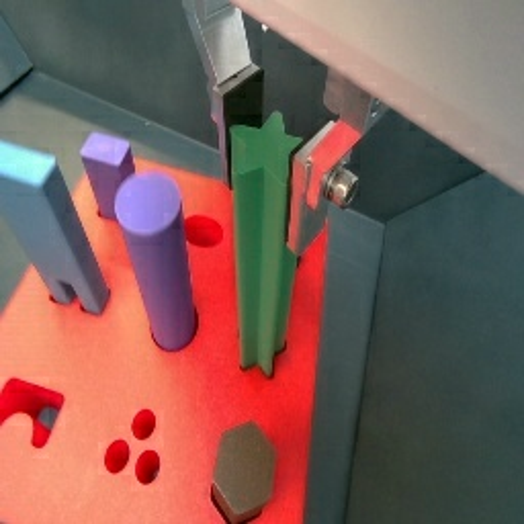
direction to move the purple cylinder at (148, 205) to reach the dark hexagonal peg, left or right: right
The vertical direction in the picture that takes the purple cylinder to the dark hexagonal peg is down.
